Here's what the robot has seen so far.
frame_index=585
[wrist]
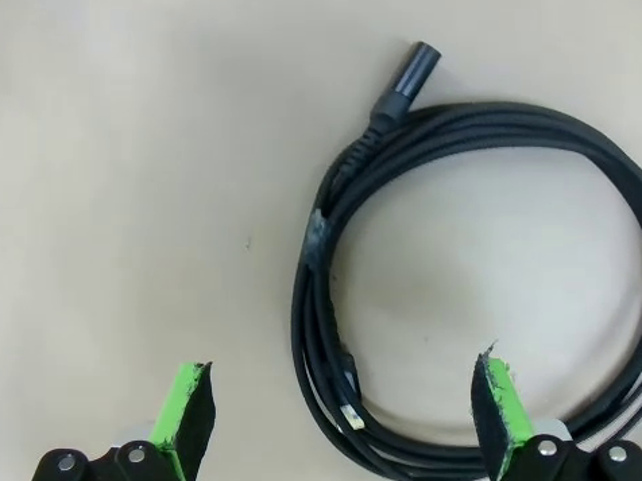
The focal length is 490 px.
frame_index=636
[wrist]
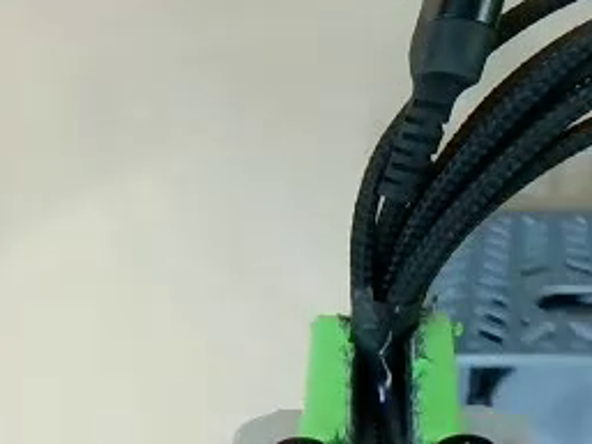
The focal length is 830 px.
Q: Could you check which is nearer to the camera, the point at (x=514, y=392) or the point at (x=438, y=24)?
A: The point at (x=438, y=24).
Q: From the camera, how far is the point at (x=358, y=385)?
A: Roughly 147 millimetres.
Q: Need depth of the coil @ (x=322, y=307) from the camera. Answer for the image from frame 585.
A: Roughly 187 millimetres.
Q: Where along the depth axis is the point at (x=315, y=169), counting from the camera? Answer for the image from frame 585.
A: Roughly 191 millimetres.
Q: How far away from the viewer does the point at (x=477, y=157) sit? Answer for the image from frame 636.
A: Roughly 128 millimetres.
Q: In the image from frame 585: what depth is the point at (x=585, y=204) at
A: Roughly 181 millimetres.
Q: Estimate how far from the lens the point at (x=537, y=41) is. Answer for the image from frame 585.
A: Roughly 172 millimetres.
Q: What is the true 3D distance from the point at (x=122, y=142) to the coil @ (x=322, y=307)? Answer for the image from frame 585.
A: Roughly 111 millimetres.
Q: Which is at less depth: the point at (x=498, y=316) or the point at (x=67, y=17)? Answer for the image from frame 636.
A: The point at (x=498, y=316).
